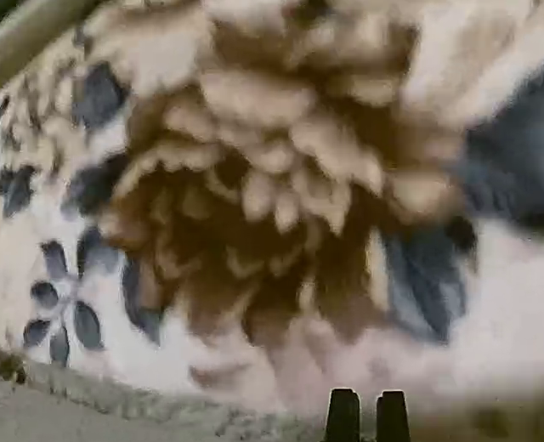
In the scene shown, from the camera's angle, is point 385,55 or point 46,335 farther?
point 46,335

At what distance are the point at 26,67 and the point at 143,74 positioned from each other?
133 millimetres

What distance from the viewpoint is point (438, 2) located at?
0.175 meters

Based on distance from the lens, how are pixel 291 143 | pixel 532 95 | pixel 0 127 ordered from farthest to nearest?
pixel 0 127 → pixel 291 143 → pixel 532 95

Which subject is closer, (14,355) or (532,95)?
(532,95)

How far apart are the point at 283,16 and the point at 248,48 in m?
0.020

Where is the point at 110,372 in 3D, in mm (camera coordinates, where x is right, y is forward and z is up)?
(-76, 226, -67)

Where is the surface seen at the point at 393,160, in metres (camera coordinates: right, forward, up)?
(0.041, 0.175, 0.021)

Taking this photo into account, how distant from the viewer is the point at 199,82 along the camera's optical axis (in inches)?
9.05

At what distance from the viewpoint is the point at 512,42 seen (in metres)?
0.159

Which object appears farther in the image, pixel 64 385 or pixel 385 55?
pixel 64 385

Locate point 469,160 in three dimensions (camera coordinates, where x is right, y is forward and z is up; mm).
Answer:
(63, 161, 21)

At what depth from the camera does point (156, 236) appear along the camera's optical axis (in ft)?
0.737

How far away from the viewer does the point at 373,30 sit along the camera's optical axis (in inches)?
7.38

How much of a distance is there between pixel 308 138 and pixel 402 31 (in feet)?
0.175

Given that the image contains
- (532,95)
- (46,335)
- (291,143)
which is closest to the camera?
(532,95)

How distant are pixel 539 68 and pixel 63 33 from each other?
0.920ft

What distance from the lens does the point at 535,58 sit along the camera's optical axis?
0.154 metres

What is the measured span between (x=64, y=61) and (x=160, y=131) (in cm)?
11.7

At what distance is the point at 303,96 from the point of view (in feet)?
0.654

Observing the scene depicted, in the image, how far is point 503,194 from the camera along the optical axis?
15.2 cm

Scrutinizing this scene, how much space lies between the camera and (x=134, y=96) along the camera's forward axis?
0.830 feet

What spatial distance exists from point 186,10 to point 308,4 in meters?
0.071
